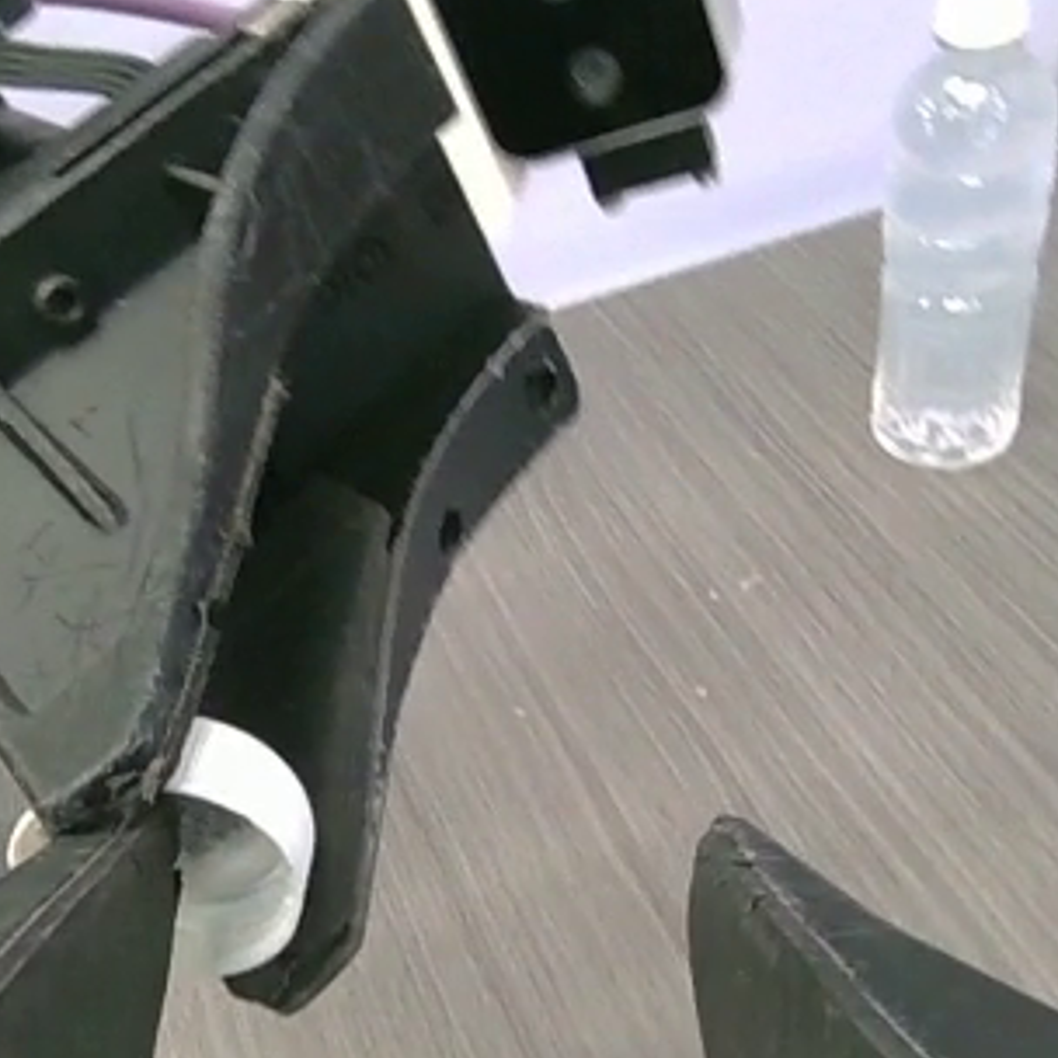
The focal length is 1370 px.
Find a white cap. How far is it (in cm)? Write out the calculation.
Pixel: (983, 12)
Edges: (937, 1), (1028, 1)
Apparent size = 1028 − 937 = 91 px
Physical size ≈ 3.1 cm
Distance from the camera = focal length × physical size ÷ apparent size = 1370 × 3.1 ÷ 91 = 46.7 cm
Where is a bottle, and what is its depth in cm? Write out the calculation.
Pixel: (983, 109)
Edges: (885, 203), (1044, 219)
Apparent size = √((1044 − 885)² + (219 − 203)²) = 160 px
Physical size ≈ 6.2 cm
Distance from the camera = focal length × physical size ÷ apparent size = 1370 × 6.2 ÷ 160 = 53.1 cm
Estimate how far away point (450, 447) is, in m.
0.205
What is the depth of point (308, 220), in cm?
17.7
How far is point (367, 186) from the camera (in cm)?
18.6
